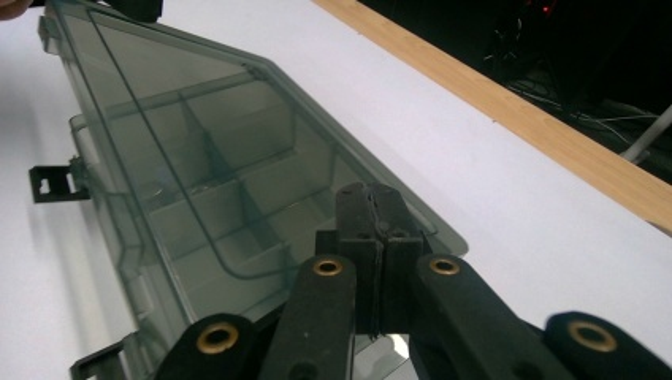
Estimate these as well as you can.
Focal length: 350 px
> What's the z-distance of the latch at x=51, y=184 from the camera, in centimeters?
18.1
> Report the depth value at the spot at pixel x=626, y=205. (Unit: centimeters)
28.7
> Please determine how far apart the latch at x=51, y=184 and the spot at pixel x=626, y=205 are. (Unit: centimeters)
40.9
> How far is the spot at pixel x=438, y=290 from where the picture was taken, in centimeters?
6.3
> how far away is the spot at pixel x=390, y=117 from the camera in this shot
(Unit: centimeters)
30.5
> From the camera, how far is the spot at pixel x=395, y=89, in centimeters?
33.9
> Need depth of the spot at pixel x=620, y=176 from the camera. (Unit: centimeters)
31.1
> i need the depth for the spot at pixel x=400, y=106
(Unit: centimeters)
31.8
